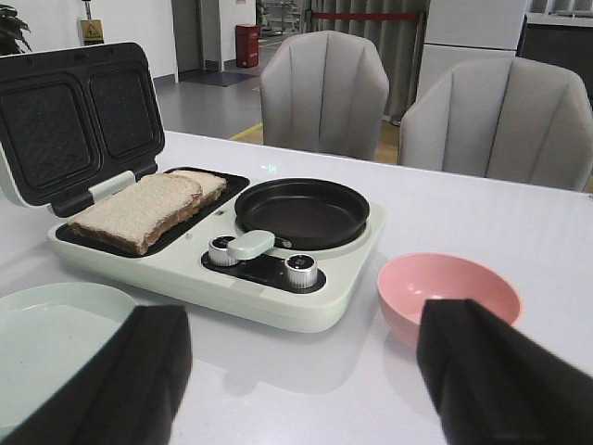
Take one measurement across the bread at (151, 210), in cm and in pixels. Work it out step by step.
Actual span ≈ 13.2 cm
Edge pixels: (99, 240), (199, 184)
Apparent span = sqrt((199 - 99)^2 + (240 - 184)^2) = 115 px
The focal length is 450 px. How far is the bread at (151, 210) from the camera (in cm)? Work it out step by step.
Distance = focal length * actual span / apparent span = 450 * 13.2 / 115 = 51.7 cm
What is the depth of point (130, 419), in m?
0.07
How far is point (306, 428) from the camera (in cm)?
36.6
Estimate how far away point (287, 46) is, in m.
1.75
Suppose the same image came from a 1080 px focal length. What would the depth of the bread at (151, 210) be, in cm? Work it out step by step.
Distance = focal length * actual span / apparent span = 1080 * 13.2 / 115 = 124.0 cm
